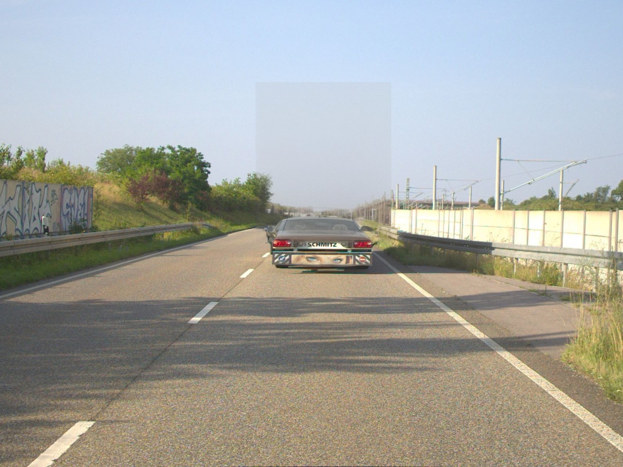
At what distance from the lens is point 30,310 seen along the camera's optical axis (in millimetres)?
18596

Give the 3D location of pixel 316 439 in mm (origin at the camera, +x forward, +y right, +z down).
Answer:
(8621, 31, 1325)

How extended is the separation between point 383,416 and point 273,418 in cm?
79

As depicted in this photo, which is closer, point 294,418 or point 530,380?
point 294,418

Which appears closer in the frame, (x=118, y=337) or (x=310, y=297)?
(x=118, y=337)

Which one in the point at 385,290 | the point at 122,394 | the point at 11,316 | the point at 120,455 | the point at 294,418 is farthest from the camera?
the point at 385,290

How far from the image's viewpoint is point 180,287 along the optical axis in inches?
941

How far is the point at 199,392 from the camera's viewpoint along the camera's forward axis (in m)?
10.7

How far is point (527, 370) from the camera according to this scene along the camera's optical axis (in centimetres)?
1221

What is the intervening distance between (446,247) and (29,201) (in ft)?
40.8

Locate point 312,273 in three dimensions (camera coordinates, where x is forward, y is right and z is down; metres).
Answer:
(28.63, 0.02, 0.85)

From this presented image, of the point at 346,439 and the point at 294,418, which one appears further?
the point at 294,418

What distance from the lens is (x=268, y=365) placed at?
41.1 ft

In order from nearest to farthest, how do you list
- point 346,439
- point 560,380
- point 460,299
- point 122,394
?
1. point 346,439
2. point 122,394
3. point 560,380
4. point 460,299

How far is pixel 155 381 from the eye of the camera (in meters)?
11.2

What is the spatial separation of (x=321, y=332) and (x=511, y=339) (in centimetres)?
235

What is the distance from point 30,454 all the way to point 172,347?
19.2 ft

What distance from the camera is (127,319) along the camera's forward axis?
17.3m

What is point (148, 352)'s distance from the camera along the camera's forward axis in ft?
44.2

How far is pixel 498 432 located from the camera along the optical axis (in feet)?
29.1

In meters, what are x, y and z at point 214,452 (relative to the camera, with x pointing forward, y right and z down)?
(8.17, -0.59, 1.33)

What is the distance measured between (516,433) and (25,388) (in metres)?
4.21

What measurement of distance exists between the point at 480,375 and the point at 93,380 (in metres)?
3.43
